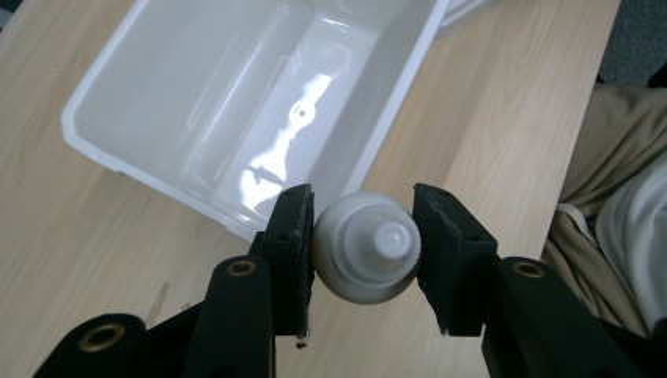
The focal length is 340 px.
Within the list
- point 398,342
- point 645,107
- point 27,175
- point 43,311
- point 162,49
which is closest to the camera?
point 162,49

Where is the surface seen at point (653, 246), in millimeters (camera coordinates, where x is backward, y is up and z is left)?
(-327, -56, -311)

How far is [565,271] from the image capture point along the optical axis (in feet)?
1.178

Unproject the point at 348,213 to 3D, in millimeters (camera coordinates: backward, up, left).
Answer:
(-85, -6, -4)

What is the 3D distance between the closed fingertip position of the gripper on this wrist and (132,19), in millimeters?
200

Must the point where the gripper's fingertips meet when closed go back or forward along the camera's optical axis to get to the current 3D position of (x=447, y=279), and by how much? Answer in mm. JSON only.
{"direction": "back", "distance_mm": 35}

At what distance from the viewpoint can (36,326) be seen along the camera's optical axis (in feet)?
0.989

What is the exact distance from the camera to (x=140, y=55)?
9.09 inches

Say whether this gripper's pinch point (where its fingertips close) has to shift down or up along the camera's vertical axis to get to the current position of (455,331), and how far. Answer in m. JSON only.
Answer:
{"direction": "down", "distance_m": 0.026}

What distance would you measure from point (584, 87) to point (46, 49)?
56.0 centimetres

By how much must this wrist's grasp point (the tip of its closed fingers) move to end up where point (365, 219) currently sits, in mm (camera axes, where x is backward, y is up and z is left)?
(32, -1, 3)

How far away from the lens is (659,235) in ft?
1.064

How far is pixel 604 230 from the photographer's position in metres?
0.362

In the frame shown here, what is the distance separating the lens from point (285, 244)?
0.074 meters

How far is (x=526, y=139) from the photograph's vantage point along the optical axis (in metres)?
0.312

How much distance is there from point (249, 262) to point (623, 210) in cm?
42.4

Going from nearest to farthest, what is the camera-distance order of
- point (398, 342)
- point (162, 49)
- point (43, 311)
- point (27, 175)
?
point (162, 49) → point (398, 342) → point (43, 311) → point (27, 175)

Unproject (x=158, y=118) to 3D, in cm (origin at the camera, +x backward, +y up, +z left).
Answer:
(-27.2, 5.6, 13.9)

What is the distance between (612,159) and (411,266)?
42.2 centimetres

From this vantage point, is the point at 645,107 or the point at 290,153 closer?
the point at 290,153

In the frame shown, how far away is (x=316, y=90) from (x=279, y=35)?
0.246ft

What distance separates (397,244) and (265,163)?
0.259m

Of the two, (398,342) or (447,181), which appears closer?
(398,342)

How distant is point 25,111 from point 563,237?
1.966 ft

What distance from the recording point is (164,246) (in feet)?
1.015

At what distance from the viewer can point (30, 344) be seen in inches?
11.75

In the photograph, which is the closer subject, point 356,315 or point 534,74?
point 356,315
